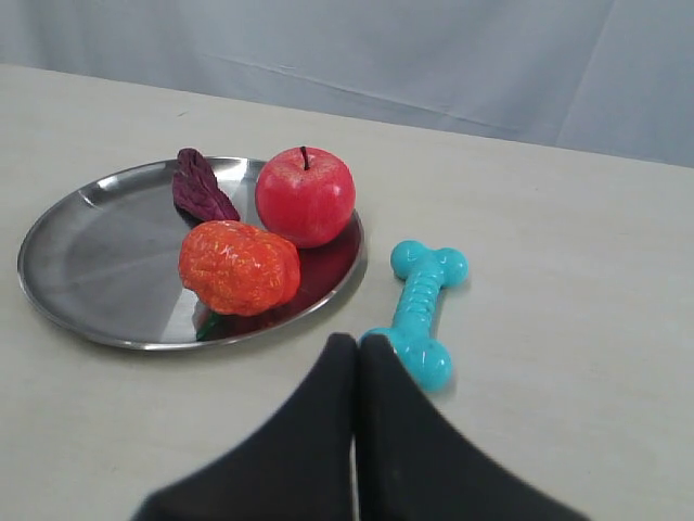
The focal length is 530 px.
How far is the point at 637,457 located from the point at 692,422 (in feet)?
0.169

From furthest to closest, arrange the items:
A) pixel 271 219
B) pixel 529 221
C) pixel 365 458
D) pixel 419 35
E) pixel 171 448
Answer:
pixel 419 35 → pixel 529 221 → pixel 271 219 → pixel 171 448 → pixel 365 458

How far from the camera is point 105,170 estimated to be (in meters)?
0.544

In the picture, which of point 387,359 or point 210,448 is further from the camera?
point 210,448

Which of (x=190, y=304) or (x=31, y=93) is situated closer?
(x=190, y=304)

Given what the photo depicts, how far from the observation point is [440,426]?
0.262ft

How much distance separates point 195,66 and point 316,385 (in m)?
1.146

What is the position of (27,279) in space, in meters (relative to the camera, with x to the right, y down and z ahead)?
(-0.226, 0.029, 0.383)

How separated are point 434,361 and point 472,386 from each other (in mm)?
37

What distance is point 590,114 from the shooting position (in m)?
1.005

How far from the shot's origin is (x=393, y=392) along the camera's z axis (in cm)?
8.9

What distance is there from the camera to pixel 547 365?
358 mm

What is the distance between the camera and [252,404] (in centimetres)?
31.9

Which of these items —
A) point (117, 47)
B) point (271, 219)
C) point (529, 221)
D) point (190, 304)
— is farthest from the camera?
point (117, 47)

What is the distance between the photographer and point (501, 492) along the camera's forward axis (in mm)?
61

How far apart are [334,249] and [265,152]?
208mm

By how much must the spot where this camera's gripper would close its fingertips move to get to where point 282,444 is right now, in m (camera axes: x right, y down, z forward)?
(-0.010, -0.006, -0.049)

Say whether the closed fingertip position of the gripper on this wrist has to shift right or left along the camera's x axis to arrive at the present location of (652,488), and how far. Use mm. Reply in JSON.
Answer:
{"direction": "right", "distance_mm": 163}

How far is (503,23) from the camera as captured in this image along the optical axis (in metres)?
0.965

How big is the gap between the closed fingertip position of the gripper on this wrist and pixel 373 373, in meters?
0.026

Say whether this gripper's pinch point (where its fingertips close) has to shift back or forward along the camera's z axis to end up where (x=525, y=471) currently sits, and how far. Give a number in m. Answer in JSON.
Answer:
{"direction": "forward", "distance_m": 0.173}

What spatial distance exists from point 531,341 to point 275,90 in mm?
883

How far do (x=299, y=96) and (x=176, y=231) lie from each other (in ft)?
2.392

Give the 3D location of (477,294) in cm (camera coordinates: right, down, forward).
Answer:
(10.2, 4.3, 41.4)

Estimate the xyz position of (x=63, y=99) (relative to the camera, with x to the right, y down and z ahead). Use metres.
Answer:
(-0.364, -0.180, 0.695)

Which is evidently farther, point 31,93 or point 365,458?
point 31,93

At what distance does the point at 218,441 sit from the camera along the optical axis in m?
0.298
